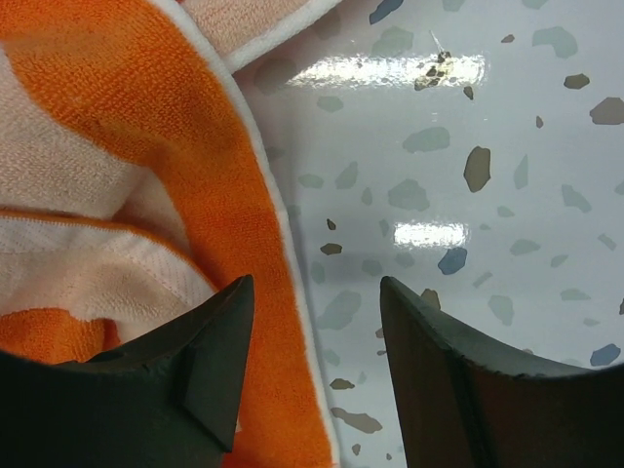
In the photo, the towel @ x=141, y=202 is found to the left of the gripper.
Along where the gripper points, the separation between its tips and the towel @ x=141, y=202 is 4.1cm.
